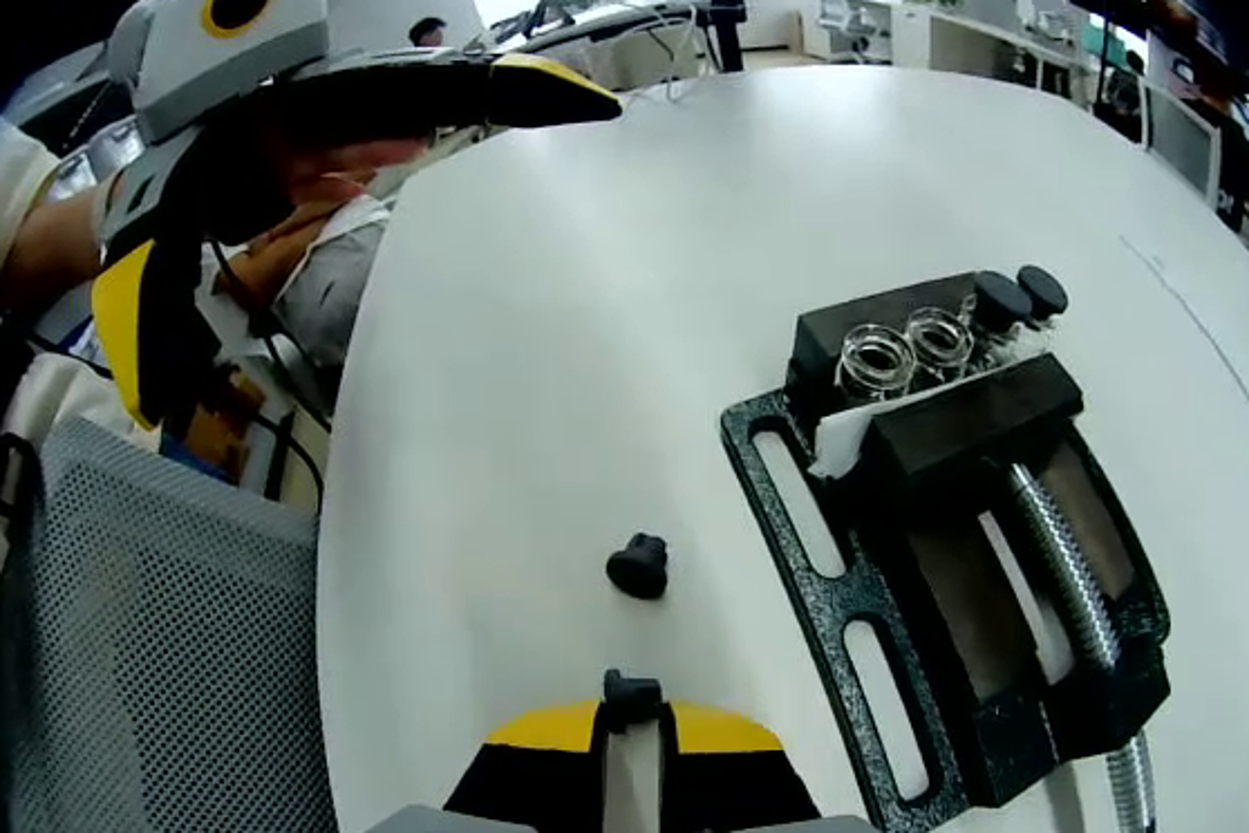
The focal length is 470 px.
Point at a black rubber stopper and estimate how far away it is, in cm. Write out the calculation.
Position in the image: (639, 567)
Endpoints: (636, 534), (636, 596)
Apparent size = 596 - 534 = 62 px
Actual size ≈ 1.9 cm
Depth = focal length × actual size / apparent size = 470 × 1.9 / 62 = 14.4 cm
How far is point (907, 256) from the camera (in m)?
0.187
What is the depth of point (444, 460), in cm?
18.9
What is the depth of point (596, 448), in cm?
17.2
